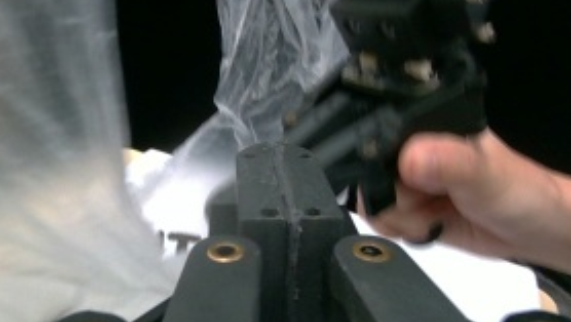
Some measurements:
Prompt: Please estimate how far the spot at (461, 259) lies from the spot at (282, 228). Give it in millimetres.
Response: ~484 millimetres

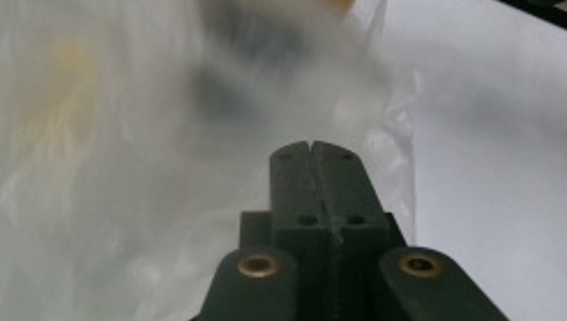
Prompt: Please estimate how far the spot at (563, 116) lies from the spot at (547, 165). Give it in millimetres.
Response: ~70 millimetres

